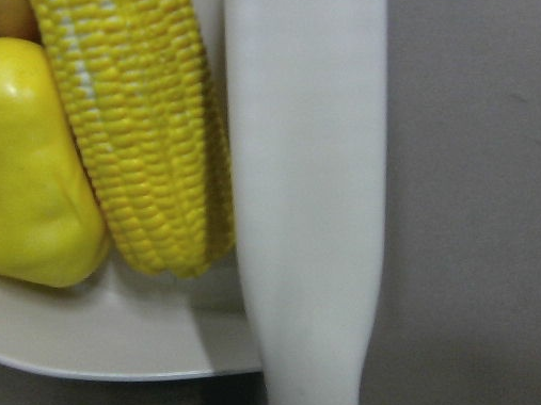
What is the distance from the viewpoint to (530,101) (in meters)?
0.212

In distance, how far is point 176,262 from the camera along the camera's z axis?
17.7 centimetres

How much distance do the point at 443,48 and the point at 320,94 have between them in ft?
0.417

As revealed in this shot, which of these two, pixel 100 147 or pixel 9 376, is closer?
pixel 100 147

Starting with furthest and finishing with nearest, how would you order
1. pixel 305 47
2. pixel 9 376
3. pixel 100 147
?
pixel 9 376 > pixel 100 147 > pixel 305 47

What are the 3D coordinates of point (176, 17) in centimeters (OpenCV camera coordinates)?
(-2.9, -5.7, 15.3)

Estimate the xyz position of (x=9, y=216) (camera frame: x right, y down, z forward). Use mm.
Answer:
(-91, 5, 171)

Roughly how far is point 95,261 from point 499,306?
0.179 meters

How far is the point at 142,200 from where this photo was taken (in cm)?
16.7

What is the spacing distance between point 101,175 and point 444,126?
0.143 m

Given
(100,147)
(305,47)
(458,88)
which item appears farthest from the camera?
(458,88)

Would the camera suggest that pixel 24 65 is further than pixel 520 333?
No

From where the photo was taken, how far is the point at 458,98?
0.213m

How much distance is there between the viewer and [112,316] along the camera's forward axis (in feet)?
0.701

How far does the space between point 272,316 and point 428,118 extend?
13.5cm

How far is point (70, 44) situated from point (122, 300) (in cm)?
11.7

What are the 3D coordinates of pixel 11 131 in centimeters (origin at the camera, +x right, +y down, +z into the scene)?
(-8.6, -2.4, 16.2)

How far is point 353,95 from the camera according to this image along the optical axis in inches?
4.23

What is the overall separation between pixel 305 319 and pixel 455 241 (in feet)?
0.435

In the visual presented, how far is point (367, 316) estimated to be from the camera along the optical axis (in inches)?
4.58

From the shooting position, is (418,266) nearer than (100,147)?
No

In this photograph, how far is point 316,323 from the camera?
0.114 meters

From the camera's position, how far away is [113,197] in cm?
16.8
